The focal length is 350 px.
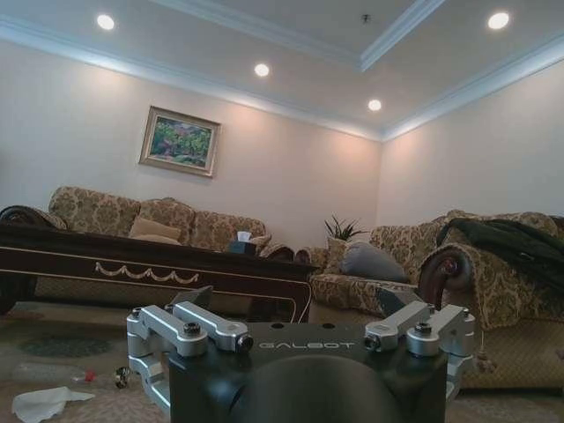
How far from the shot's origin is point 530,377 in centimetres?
163.1

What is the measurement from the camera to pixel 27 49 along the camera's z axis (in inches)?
135.97

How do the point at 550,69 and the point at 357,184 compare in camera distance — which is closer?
the point at 550,69

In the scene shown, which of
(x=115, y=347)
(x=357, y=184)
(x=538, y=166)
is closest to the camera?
(x=115, y=347)

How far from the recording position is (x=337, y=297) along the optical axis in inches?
90.09

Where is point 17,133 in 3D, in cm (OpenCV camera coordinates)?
(-254.6, -79.3, 333.8)

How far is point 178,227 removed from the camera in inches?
136.37

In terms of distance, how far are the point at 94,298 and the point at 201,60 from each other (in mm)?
2622

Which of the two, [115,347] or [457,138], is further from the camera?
[457,138]

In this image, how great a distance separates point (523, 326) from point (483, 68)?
104.60 inches

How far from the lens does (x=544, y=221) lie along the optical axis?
1.843m

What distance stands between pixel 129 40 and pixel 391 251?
3310mm

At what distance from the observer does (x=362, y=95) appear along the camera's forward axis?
159.25 inches

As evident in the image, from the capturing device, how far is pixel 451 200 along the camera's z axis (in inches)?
136.26

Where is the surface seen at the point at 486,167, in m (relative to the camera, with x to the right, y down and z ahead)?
(1.909, -0.427, 3.127)

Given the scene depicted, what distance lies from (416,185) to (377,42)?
5.379ft

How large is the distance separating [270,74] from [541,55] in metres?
2.479

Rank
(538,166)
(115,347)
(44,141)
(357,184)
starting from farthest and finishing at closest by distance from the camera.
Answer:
(357,184), (44,141), (538,166), (115,347)

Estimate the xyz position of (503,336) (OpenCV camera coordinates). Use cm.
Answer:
(102.8, 55.5, 155.7)

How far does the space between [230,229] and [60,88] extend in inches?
89.46

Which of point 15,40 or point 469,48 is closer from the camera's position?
point 469,48

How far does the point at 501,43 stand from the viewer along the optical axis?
291.8cm

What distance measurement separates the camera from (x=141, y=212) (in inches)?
133.72
